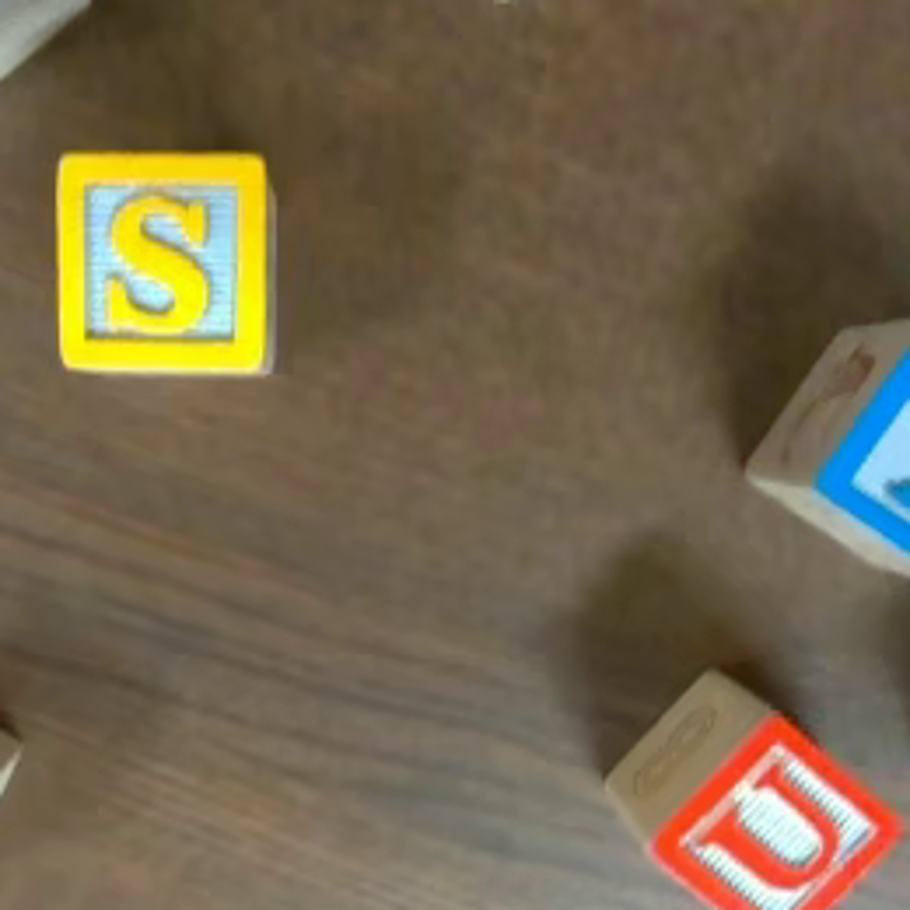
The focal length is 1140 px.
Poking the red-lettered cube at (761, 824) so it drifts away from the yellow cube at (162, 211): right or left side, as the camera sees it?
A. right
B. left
B.
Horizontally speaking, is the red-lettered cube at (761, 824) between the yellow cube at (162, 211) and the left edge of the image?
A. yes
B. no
B.
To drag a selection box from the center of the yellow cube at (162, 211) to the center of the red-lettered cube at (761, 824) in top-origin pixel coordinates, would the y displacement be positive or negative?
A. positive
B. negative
A.
